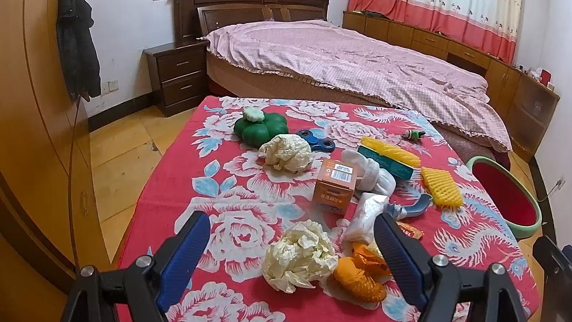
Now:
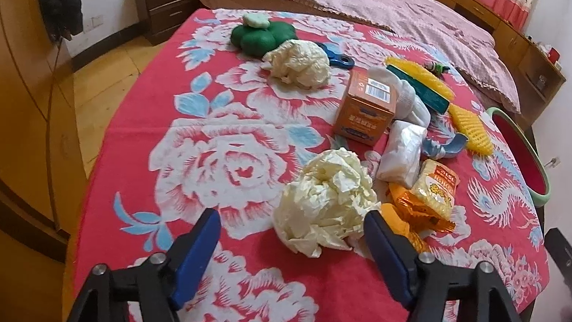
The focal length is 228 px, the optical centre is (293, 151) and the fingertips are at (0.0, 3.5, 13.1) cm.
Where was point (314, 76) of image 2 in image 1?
[298, 164]
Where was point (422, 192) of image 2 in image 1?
[373, 247]
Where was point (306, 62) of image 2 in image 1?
[291, 152]
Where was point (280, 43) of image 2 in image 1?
[272, 136]
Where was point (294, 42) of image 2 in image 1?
[281, 137]
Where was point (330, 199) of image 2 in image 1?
[297, 254]
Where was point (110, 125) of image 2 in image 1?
[140, 197]
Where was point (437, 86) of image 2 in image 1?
[402, 157]
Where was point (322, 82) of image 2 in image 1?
[305, 167]
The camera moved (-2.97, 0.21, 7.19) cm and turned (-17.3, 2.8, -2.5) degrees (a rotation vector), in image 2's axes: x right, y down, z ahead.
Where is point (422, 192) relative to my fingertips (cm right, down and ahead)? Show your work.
In image 1: (373, 247)
Lens distortion: too large to triangulate
Estimated depth ~ 14.5 cm
Right of the camera ~ 9.5 cm
Down from the camera ~ 3.0 cm
Offset = (right, down, depth) - fingertips = (9.5, 3.0, 14.5) - (0.0, 3.5, 13.1) = (9.5, -0.5, 1.4) cm
Between the fingers? no
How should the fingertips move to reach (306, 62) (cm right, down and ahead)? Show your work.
In image 1: (291, 152)
Lens distortion: small
With the camera's turn undone = (291, 152) rotated by (17.3, -2.8, 2.5) degrees = (281, 81)
Disparity in x = 281 - 306 = -25 px
Pixels from centre = 281 - 293 = -12 px
Depth = (focal length * move right - pixels from centre * move ahead) / disparity = (228 * (-2.97) - (-12) * 7.19) / (-25) = (-677.16 - (-86.28)) / (-25) = -590.88 / (-25) = 23.6 cm
Right of the camera ~ 1.5 cm
Down from the camera ~ -9.8 cm
Offset = (right, down, depth) - fingertips = (1.5, -9.8, 23.6) - (0.0, 3.5, 13.1) = (1.5, -13.3, 10.5) cm
Between the fingers? no
